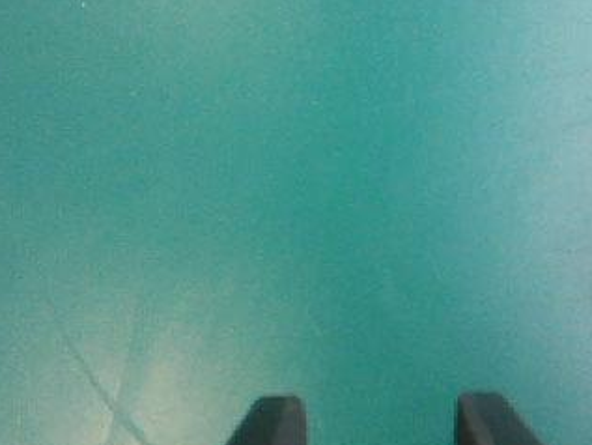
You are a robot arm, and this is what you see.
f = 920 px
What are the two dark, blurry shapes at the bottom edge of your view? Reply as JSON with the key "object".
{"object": "gripper fingertips"}
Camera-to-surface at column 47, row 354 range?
About 0.301 m from the camera.
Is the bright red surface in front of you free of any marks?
It's teal-green, not red, and has faint streaks.
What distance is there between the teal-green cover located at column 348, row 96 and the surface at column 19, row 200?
About 0.112 m, straight-line.
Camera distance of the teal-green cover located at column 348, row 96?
It's about 0.288 m away.
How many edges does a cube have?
12 edges
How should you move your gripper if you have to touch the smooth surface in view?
Approach it slowly and press lightly so the fingertips don't scratch it.
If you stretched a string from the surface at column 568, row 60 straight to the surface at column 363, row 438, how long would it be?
They're about 0.130 m apart.
